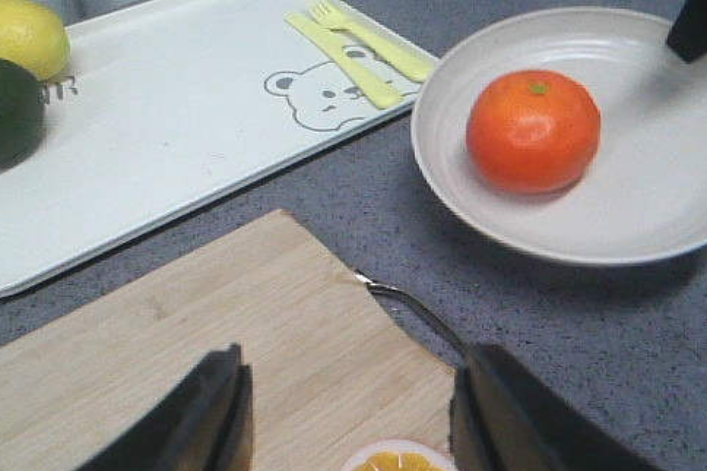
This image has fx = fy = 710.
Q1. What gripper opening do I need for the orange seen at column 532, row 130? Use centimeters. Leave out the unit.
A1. 7.4

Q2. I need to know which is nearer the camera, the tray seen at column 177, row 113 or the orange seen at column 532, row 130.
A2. orange

